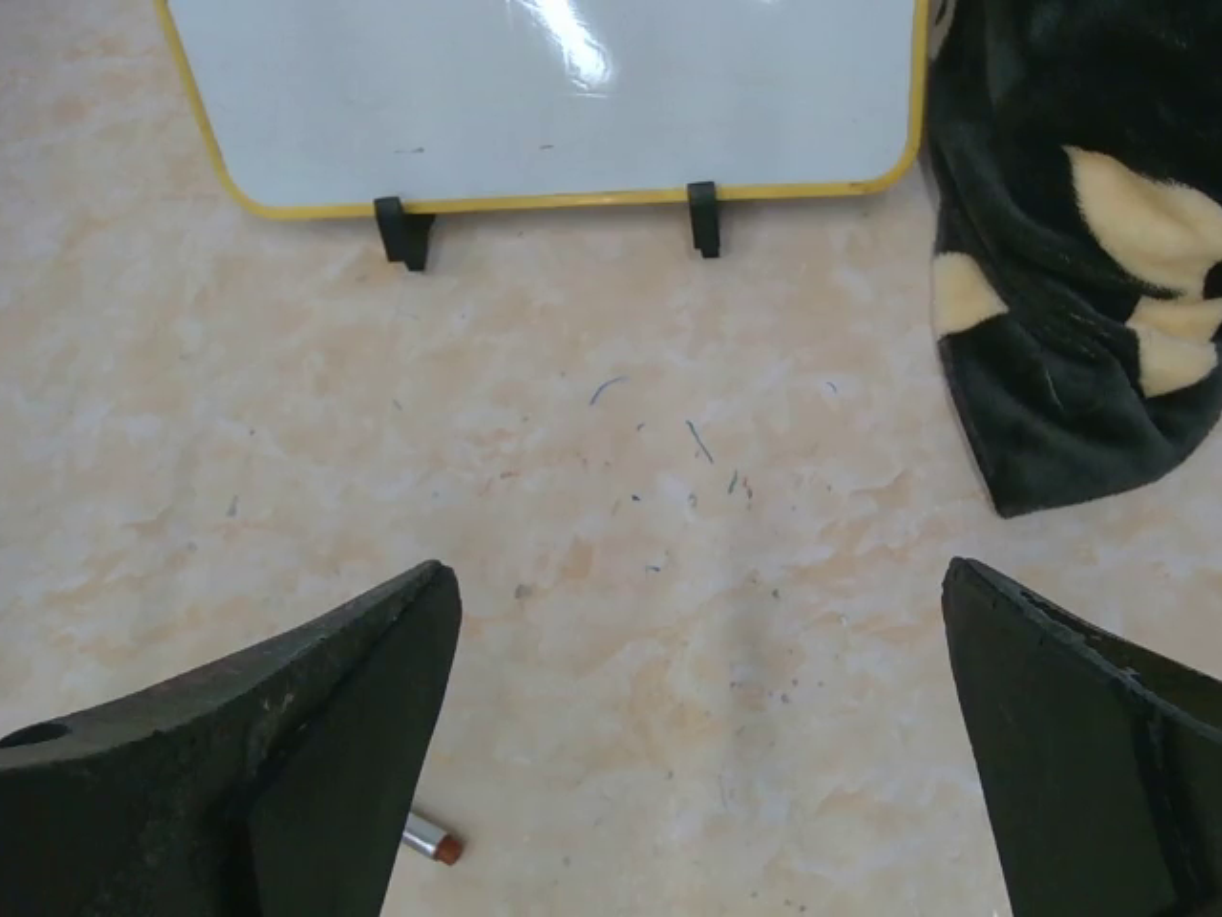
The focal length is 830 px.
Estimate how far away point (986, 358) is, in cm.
37.1
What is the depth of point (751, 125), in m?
0.38
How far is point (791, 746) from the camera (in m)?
0.33
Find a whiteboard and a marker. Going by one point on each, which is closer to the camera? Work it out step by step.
Whiteboard: at (438, 104), depth: about 38.9 cm
Marker: at (426, 839), depth: about 32.3 cm
Compare the depths: 32.3 < 38.9
Closer to the camera: marker
